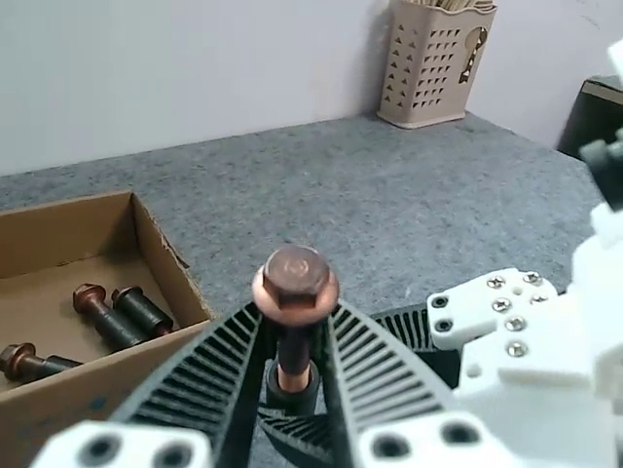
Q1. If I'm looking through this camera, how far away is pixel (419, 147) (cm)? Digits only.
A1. 72.8

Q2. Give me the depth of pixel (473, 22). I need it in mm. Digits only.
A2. 748

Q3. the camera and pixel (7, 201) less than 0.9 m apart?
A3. yes

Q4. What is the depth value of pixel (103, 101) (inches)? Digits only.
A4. 22.2

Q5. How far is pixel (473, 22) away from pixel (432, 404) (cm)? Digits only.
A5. 81.0

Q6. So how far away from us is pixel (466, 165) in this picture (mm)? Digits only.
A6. 699

